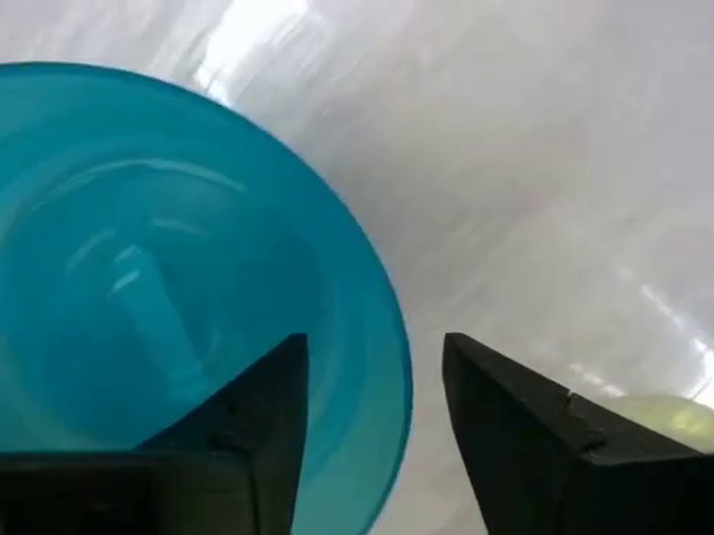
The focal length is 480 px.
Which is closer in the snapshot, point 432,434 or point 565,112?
point 565,112

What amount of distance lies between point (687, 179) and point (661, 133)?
17 mm

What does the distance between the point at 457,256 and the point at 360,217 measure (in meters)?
0.032

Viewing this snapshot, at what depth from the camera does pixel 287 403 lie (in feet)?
0.248

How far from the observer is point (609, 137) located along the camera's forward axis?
0.472 feet

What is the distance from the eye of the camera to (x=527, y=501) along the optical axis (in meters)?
0.071

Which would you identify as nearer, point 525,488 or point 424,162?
point 525,488

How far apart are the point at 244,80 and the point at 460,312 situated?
93 millimetres

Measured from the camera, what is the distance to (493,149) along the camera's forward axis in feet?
0.462

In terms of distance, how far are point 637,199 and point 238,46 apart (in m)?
0.125

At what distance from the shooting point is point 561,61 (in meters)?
0.137

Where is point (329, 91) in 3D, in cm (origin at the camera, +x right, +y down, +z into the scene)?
(-0.8, -4.8, 13.1)

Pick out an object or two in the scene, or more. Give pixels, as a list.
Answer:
- cyan bowl (76, 268)

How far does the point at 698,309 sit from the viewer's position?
162 millimetres

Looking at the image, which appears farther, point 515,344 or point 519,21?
point 515,344

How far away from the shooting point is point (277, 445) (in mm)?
69

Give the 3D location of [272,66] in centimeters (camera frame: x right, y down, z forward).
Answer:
(-2.3, -5.4, 12.8)

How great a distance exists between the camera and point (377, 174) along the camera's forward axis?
0.455ft
